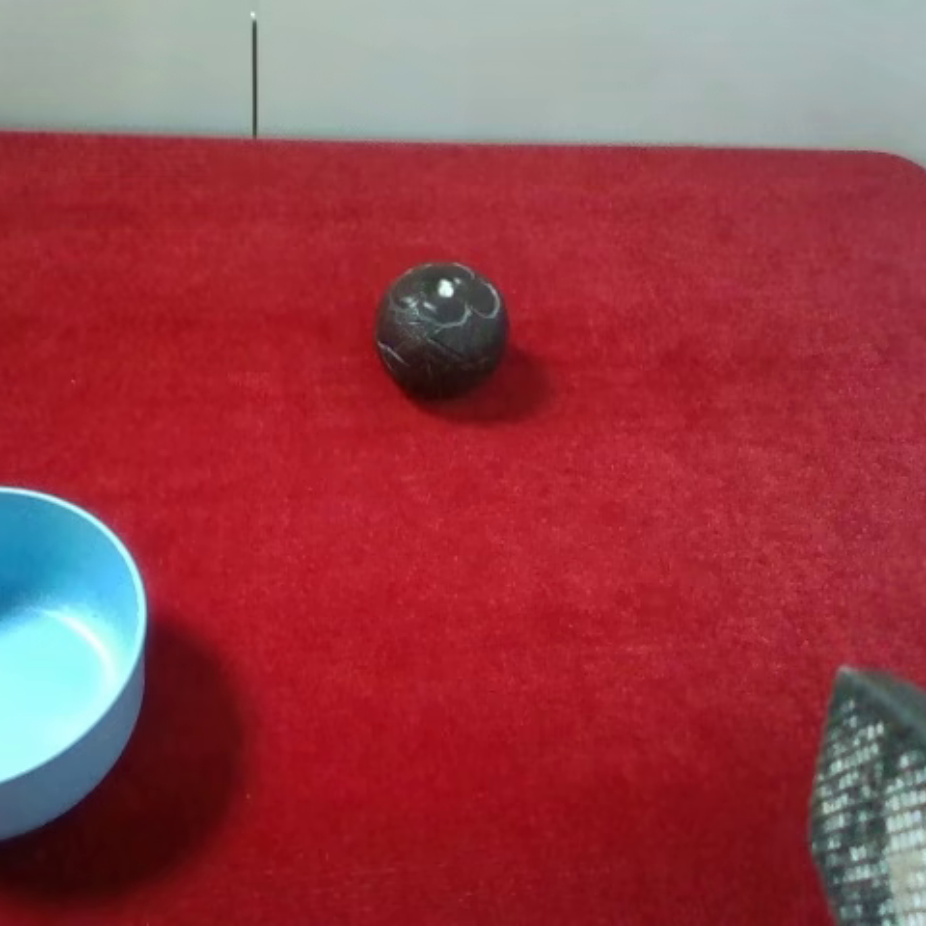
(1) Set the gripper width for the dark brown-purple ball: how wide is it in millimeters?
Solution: ~56mm
